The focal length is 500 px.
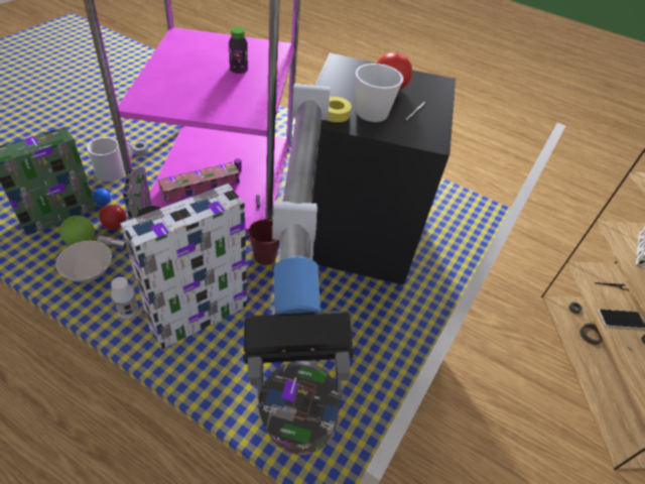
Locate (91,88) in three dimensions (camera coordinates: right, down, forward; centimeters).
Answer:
(-74.0, -49.1, 159.9)

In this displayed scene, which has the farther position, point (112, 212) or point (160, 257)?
point (112, 212)

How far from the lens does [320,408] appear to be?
51.9 cm

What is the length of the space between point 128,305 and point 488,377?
4.771 feet

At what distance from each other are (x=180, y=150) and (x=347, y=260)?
0.599 metres

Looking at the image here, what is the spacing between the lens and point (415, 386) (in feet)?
2.268

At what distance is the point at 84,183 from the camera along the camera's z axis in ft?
3.839

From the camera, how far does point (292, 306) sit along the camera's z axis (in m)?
0.599

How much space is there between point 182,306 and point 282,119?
82.7cm

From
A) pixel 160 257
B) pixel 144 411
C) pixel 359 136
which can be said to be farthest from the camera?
pixel 144 411

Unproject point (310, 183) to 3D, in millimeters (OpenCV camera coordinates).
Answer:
(-17, -85, 718)

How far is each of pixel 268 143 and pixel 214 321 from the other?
0.385 m

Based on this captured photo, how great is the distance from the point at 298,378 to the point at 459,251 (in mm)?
826

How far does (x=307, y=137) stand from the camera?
2.467 ft

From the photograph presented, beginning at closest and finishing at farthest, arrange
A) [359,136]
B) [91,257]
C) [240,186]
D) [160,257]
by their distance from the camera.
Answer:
1. [160,257]
2. [359,136]
3. [91,257]
4. [240,186]

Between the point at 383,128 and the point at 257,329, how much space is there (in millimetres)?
499

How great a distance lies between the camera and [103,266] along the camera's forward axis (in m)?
1.114

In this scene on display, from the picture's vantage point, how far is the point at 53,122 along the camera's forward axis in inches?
57.47

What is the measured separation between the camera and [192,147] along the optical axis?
4.651ft

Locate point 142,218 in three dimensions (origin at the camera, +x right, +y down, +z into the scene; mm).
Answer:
(-293, -39, 815)

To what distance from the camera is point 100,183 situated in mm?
1306

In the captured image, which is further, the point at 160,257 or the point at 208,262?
the point at 208,262
